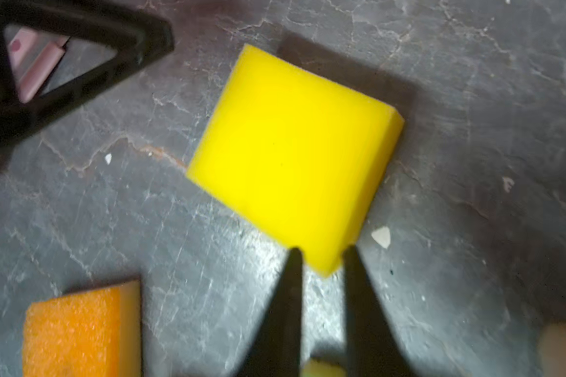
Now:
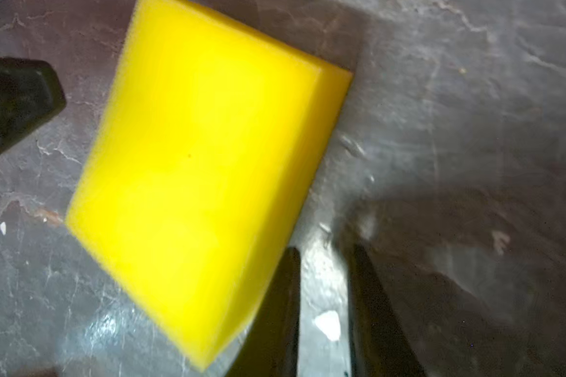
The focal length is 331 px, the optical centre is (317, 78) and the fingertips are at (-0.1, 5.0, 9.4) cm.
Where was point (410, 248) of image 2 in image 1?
[446, 186]
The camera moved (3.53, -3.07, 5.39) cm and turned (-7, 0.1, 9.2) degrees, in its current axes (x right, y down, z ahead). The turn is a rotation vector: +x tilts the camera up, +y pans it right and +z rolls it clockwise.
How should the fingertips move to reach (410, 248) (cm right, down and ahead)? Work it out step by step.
In image 1: (446, 186)
Lens distortion: small
Without the rotation = (446, 186) rotated by (7, -0.1, -9.2) degrees = (454, 122)
Disparity in y = 122 − 248 = -126 px
Pixels from centre = 122 − 78 = 44 px
Depth = (focal length × move down − pixels from centre × move ahead) / disparity = (331 × (-3.07) − 44 × 5.39) / (-126) = (-1016.17 − 237.16) / (-126) = -1253.33 / (-126) = 9.9 cm
Right of the camera ≈ 2.8 cm
Down from the camera ≈ 4.8 cm
From the fingertips = (right, down, depth) − fingertips = (2.8, 4.8, 9.9) − (-0.1, 5.0, 9.4) = (2.9, -0.2, 0.5) cm
Would closing now pinch that exact spot? maybe
